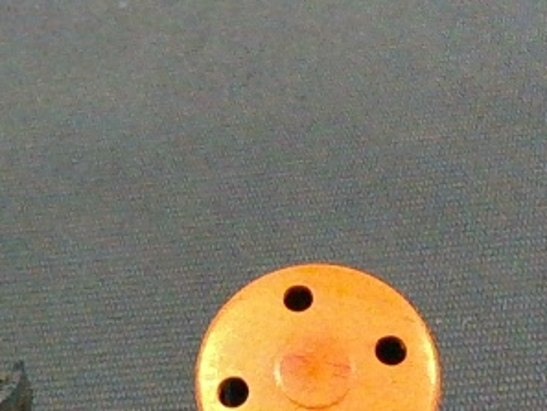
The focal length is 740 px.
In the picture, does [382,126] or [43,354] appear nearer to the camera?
[43,354]

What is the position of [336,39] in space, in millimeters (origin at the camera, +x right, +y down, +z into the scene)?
(25, -67, 307)

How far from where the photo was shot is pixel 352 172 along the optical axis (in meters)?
0.263

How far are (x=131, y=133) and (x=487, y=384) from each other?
0.157 metres

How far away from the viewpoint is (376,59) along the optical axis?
297 millimetres

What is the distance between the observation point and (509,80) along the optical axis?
28.4cm

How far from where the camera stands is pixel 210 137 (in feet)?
0.914

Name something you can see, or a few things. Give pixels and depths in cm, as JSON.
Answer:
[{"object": "orange cap", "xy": [321, 404], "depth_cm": 13.0}]

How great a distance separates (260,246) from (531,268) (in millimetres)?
86

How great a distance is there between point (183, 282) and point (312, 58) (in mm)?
113

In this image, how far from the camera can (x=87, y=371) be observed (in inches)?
8.85

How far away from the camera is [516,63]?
290 mm

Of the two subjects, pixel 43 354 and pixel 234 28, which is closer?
pixel 43 354

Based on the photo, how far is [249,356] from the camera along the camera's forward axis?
13.7cm

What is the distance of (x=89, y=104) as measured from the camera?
0.296m

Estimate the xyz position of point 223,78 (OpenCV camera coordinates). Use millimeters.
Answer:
(-20, -51, 298)

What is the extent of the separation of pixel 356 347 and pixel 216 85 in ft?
0.588

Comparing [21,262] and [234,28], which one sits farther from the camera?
[234,28]
